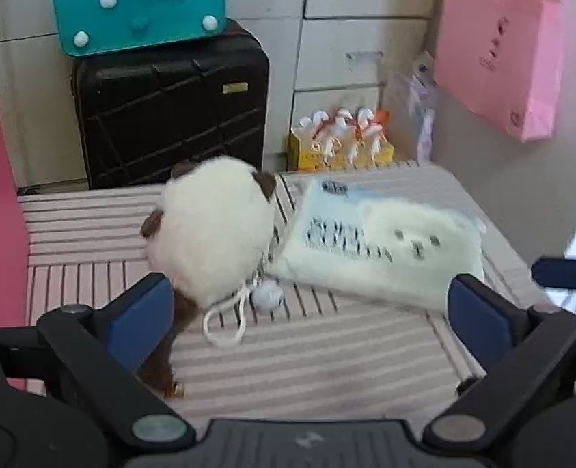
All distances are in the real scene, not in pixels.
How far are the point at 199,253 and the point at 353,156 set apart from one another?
0.972m

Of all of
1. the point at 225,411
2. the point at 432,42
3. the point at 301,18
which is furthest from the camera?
the point at 432,42

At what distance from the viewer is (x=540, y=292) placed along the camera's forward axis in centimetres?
33.7

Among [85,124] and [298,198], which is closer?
[298,198]

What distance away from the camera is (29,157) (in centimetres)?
106.3

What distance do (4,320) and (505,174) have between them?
3.211ft

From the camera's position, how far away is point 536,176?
900 millimetres

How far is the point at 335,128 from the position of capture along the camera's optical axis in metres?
1.245

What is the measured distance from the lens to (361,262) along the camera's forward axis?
0.314 metres

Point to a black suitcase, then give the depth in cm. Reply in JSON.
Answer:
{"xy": [173, 103], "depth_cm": 84.5}

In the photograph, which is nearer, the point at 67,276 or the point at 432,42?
the point at 67,276

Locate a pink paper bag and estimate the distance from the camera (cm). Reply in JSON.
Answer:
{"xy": [504, 58], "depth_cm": 83.1}

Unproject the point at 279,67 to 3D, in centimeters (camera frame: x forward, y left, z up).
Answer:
(113.1, 2.0, 38.1)

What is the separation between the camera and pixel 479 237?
349 millimetres

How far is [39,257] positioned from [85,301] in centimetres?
5.2

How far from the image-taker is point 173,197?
0.910ft

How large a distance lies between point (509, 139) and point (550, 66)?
0.717 feet

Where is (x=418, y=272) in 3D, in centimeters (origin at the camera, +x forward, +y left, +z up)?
(31.3, -8.1, -2.5)

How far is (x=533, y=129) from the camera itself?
820 mm
